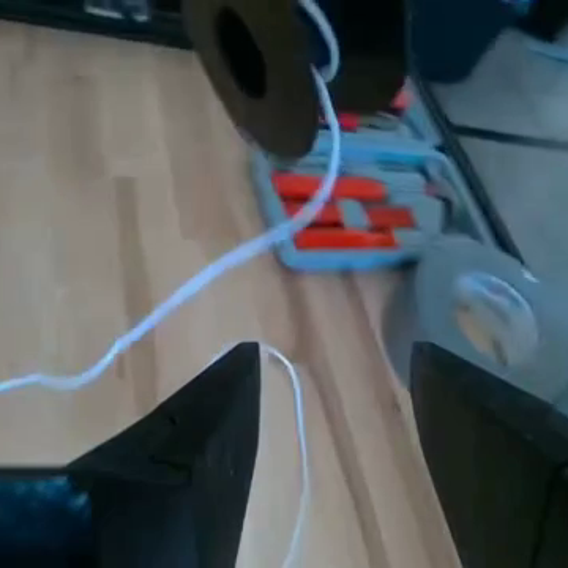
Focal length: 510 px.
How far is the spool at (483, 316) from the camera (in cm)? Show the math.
Real size ≈ 12.8 cm
Endpoints: (388, 304), (554, 325)
Apparent size = √((554 − 388)² + (325 − 304)²) = 167 px
Depth = focal length × real size ÷ apparent size = 510 × 12.8 ÷ 167 = 39.1 cm
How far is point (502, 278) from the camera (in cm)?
39.4
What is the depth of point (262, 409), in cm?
31.8
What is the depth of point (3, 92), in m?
0.380
